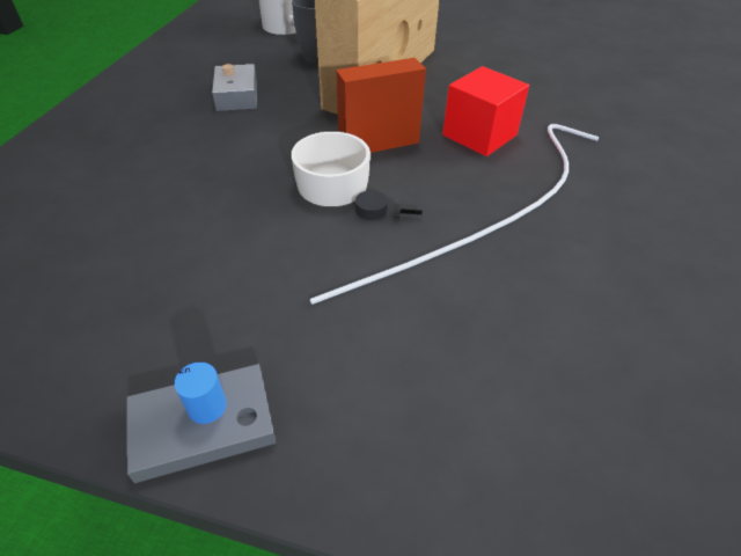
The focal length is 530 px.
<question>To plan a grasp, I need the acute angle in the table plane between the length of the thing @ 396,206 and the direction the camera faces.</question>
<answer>about 86°</answer>
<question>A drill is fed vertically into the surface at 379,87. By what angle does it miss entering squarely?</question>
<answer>about 90°</answer>
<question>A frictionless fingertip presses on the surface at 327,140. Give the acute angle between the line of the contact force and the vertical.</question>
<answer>about 88°</answer>
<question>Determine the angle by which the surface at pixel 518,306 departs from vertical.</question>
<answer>about 90°</answer>
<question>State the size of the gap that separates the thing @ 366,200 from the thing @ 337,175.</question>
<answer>about 4 mm</answer>
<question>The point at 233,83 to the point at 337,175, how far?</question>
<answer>about 239 mm</answer>
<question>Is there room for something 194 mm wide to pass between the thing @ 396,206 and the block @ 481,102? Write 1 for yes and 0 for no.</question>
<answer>0</answer>
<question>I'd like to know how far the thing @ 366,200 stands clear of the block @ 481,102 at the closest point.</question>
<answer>about 138 mm</answer>
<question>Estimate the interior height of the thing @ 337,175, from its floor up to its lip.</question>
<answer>about 35 mm</answer>
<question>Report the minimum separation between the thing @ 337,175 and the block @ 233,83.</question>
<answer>about 140 mm</answer>
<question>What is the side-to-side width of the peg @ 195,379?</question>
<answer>about 25 mm</answer>
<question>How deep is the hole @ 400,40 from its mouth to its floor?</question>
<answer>about 7 mm</answer>
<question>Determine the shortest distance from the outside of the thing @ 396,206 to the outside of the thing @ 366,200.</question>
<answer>about 6 mm</answer>
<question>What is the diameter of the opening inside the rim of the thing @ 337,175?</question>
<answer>about 69 mm</answer>
